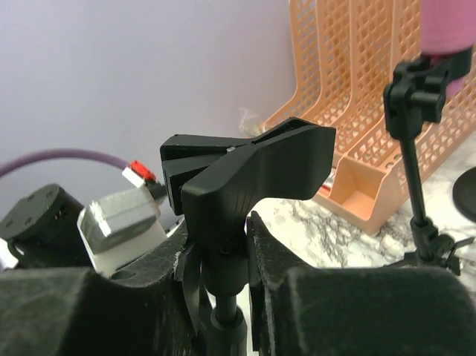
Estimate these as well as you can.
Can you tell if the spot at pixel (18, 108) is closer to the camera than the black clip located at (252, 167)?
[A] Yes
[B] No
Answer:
B
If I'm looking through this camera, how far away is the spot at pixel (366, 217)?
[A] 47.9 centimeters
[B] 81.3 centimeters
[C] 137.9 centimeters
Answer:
A
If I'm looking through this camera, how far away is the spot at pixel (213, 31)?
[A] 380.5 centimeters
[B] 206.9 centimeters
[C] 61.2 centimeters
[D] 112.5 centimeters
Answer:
C
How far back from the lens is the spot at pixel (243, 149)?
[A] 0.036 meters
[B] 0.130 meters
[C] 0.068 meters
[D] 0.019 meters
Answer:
B
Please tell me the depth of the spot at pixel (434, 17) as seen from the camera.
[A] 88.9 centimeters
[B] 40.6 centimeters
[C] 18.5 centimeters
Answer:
C
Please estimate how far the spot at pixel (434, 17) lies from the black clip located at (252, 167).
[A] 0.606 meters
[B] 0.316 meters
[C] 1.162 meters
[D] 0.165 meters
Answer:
D
